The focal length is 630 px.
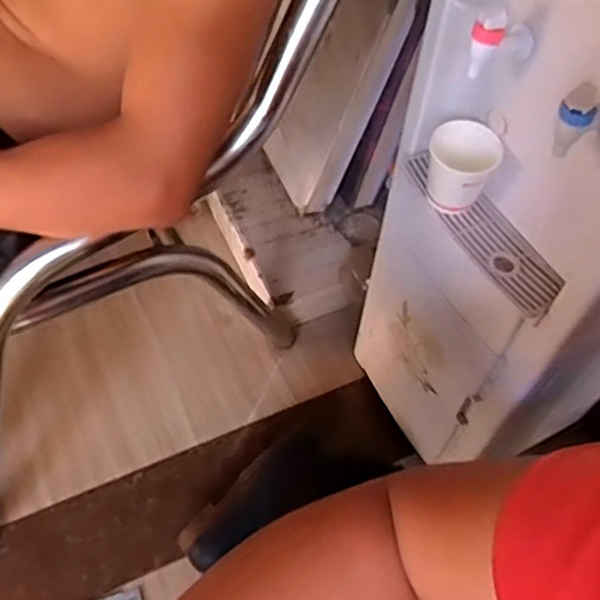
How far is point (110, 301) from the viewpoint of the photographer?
117.8 centimetres

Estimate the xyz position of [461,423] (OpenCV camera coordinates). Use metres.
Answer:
(0.213, 0.162, 0.834)

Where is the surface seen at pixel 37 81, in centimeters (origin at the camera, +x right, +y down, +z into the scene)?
(-25.2, -21.0, 60.8)

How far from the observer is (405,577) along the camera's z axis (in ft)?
1.204

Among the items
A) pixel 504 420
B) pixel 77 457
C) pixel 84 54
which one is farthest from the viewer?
pixel 77 457

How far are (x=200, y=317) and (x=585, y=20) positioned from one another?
0.831m

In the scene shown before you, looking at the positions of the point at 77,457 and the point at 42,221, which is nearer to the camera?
the point at 42,221

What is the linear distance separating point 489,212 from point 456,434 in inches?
13.39

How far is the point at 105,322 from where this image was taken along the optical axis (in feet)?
3.760

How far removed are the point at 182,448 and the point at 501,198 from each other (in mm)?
636

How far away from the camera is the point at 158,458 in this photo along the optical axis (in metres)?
1.004

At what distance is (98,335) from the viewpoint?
1130 millimetres

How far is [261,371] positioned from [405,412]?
0.281 m

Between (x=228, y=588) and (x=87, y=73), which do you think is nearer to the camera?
(x=228, y=588)

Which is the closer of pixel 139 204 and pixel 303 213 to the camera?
pixel 139 204

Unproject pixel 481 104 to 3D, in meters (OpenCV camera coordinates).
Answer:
(0.176, -0.189, 0.610)

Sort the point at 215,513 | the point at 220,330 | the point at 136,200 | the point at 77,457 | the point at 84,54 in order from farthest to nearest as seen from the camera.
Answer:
the point at 220,330, the point at 77,457, the point at 215,513, the point at 84,54, the point at 136,200

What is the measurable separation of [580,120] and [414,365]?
47.3 centimetres

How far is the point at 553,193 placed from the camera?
0.582 meters

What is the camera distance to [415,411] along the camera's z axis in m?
0.941

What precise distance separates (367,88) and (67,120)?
1.722ft

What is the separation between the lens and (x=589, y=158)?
1.725ft

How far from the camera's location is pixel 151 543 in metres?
0.924
